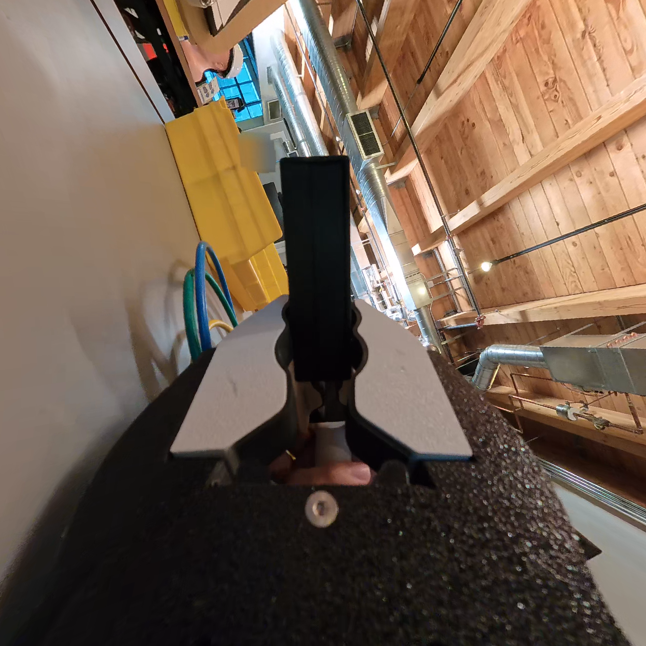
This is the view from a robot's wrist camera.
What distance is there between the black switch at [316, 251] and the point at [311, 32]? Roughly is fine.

Approximately 19 ft

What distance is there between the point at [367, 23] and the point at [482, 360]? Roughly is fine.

Approximately 13 ft

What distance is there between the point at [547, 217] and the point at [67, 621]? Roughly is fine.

Approximately 12 ft

